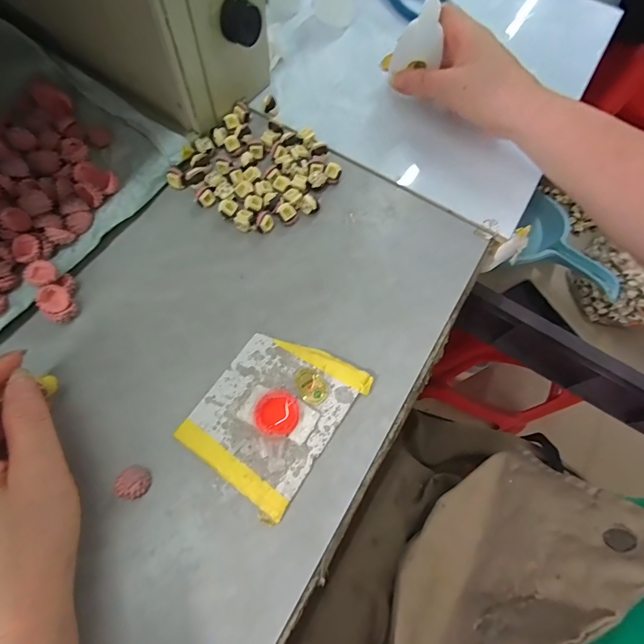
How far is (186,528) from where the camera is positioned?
238 mm

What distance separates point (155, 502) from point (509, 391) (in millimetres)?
1046

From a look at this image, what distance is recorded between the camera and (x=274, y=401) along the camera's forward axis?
260 mm

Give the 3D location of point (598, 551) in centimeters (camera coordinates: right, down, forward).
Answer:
(13.6, 11.3, 18.5)

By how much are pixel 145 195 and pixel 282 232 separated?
0.398 ft

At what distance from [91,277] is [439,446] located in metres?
0.38

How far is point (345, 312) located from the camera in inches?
11.65

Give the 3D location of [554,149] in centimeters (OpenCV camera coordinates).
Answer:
(19.2, -14.2, 30.8)

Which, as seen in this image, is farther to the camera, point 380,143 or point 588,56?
point 588,56

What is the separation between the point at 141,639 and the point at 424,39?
1.591 ft

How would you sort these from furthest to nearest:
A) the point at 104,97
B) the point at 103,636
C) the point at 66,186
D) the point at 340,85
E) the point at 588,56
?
the point at 588,56, the point at 340,85, the point at 104,97, the point at 66,186, the point at 103,636

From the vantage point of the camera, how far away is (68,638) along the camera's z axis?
18.9cm

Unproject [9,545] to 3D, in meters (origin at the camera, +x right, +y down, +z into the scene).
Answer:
(-0.154, 0.110, 0.185)

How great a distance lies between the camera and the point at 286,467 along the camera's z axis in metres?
0.25

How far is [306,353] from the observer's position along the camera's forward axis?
28.1cm

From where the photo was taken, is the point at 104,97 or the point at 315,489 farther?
the point at 104,97

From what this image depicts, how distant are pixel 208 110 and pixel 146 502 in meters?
0.32

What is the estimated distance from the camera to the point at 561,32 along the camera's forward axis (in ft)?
1.43

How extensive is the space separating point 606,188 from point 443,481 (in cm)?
30.8

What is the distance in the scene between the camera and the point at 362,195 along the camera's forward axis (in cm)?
33.8

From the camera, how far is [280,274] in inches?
12.00

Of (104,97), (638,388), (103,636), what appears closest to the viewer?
(103,636)

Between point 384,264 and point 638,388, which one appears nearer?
point 384,264
